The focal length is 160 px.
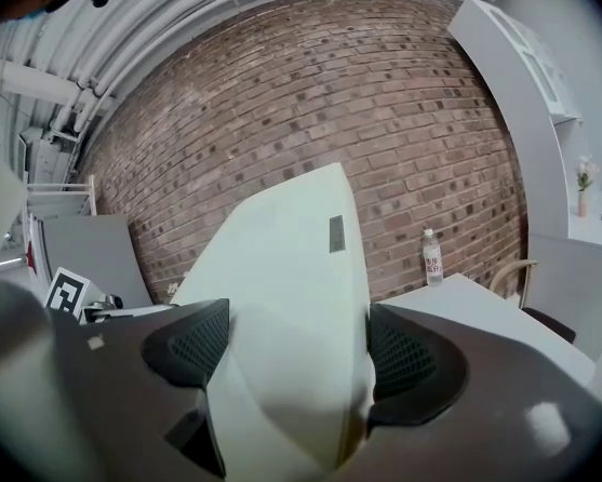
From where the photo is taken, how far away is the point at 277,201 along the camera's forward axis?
161mm

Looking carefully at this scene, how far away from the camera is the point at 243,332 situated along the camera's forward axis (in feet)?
0.29

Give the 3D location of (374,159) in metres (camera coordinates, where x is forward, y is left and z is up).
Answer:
(0.536, -0.277, 0.301)

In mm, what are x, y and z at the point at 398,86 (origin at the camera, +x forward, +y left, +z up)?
(451, -416, 632)

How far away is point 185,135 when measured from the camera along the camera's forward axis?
606mm

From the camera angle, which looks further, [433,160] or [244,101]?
[244,101]

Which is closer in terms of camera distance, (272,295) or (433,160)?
(272,295)

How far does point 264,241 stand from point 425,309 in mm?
613

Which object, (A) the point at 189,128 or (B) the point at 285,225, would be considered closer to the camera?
(B) the point at 285,225

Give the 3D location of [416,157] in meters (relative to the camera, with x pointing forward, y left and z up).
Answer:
(0.510, -0.454, 0.317)

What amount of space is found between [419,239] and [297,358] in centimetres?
69.2

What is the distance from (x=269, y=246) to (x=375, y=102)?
28.88 inches

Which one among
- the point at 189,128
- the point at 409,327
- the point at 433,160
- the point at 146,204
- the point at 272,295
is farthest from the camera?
the point at 146,204

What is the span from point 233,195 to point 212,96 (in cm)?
52.8

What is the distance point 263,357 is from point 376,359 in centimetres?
5.9

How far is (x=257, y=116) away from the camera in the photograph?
553 millimetres

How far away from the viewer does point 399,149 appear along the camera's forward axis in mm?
514

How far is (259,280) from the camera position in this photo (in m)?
0.11

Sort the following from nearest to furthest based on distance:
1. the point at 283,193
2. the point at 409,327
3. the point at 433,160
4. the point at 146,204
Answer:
the point at 409,327 → the point at 283,193 → the point at 433,160 → the point at 146,204

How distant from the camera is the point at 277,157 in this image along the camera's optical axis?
580 mm

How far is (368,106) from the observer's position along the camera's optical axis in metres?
0.49

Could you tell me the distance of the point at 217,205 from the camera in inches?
25.65

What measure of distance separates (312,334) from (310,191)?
0.12 meters
